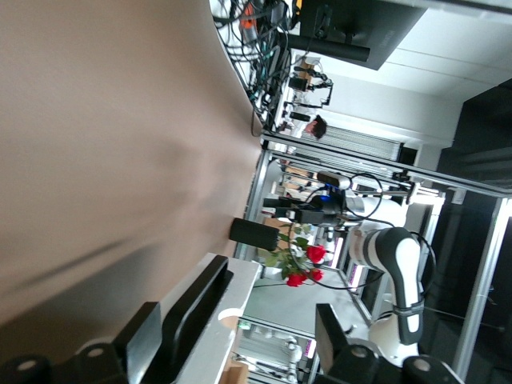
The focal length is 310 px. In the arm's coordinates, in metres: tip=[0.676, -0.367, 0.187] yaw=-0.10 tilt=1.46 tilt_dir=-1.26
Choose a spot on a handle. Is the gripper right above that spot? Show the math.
Handle: at (191, 308)
Spot straight below the gripper: left of the picture
Error right in the picture ≈ -0.010 m (measured parallel to the ground, though from here the point appears right of the landing spot)
Error up in the picture ≈ -0.090 m
Picture right, in the arm's axes = (cos(yaw), sin(yaw)) = (cos(-0.10), sin(-0.10)) = (0.995, -0.100)
Picture up, in the arm's axes = (-sin(yaw), cos(yaw)) = (0.100, 0.995)
Move = error right · picture right + error up · picture up = -0.010 · (0.995, -0.100) + (-0.090) · (0.100, 0.995) = (-0.019, -0.089) m
New position = tip + move = (0.676, -0.367) + (-0.019, -0.089) = (0.657, -0.456) m
Length of the move = √((-0.019)² + (-0.089)²) = 0.091 m
Lined up (within 0.02 m)? 0.091 ≥ 0.02, so no
